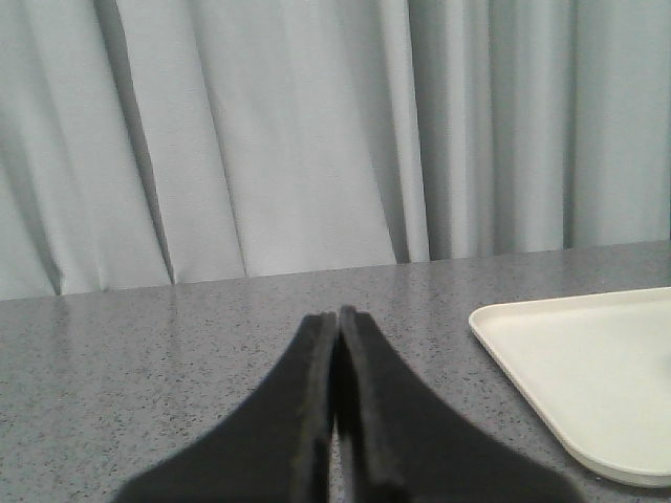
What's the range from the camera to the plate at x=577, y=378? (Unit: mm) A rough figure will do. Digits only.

342

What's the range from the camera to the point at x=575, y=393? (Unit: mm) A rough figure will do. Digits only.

326

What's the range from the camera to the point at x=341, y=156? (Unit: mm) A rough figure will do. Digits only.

613

